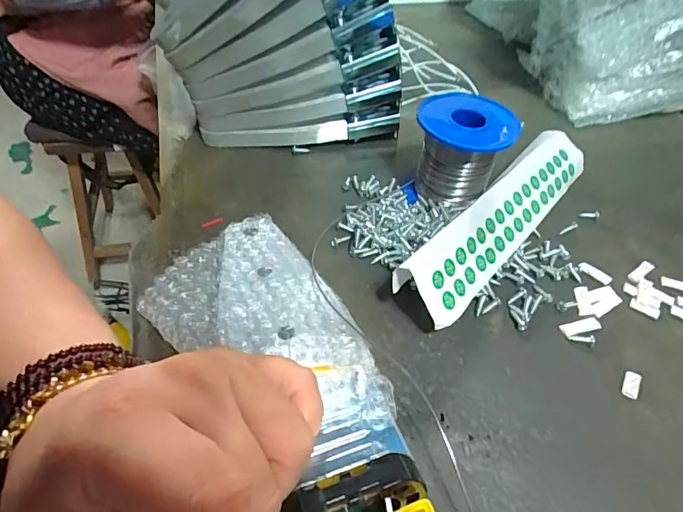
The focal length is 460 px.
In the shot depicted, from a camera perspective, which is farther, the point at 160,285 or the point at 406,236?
the point at 406,236

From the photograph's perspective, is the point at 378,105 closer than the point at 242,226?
No

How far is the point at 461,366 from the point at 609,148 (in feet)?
0.94

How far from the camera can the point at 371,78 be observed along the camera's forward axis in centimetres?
34.3

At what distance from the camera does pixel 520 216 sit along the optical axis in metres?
0.30

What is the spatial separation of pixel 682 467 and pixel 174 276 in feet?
0.89

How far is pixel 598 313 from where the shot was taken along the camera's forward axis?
0.885ft

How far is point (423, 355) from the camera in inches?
9.65

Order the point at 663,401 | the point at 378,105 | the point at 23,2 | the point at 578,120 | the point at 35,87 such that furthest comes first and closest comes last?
the point at 35,87 → the point at 23,2 → the point at 578,120 → the point at 378,105 → the point at 663,401

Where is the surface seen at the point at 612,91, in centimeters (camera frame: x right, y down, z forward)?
(24.9, -15.1, 42.0)

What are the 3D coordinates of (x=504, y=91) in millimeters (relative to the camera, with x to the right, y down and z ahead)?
(169, -171, 476)

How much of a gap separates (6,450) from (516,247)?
278 mm

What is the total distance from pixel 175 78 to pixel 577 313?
0.38 meters

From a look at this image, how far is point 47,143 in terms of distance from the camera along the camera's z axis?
2.921ft

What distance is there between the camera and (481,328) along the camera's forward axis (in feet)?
0.85

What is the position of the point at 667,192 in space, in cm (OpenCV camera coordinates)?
(27.0, -5.2, 37.9)

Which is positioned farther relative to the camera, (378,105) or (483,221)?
(378,105)

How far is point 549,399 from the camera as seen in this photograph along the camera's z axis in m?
0.23

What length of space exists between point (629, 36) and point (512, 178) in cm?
19.6

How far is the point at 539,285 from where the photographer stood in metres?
0.28

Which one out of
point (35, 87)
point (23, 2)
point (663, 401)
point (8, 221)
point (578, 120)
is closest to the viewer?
point (663, 401)

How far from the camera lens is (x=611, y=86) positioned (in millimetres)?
418

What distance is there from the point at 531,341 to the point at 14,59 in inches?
34.99
